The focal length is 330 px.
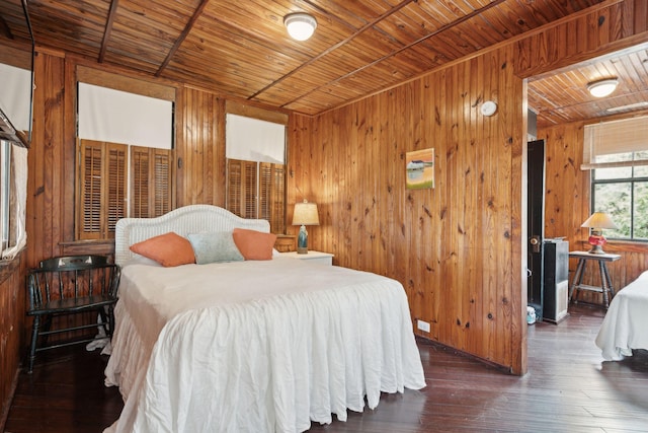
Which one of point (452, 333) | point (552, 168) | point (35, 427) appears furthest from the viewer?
point (552, 168)

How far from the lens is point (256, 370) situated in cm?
171

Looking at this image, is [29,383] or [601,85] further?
[601,85]

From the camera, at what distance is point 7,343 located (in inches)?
76.7

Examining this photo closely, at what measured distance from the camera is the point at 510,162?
2.67 metres

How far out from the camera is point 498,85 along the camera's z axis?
9.02 feet

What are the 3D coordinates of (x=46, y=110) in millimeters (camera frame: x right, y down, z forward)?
(-2488, -952, 2990)

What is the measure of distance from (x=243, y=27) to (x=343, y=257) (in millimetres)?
2781

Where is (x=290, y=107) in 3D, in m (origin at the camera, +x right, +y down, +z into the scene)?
(-0.46, -1.46, 4.50)

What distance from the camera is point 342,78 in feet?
11.5

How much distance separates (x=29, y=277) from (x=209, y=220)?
156 centimetres

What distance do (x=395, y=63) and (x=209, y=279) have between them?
251cm

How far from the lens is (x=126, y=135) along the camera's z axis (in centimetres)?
336

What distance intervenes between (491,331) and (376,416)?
1.35m

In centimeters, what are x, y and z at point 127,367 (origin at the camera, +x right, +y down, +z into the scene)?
(-123, 94, 209)

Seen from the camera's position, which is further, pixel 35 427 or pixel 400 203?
pixel 400 203

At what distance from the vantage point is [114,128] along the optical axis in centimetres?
330

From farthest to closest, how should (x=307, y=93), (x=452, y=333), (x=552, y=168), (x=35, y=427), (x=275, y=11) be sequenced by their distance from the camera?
(x=552, y=168) → (x=307, y=93) → (x=452, y=333) → (x=275, y=11) → (x=35, y=427)

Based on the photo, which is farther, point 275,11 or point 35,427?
point 275,11

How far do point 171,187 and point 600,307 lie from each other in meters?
5.76

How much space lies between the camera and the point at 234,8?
232 cm

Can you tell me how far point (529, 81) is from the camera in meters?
2.67

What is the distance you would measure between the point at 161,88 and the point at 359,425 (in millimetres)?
3591
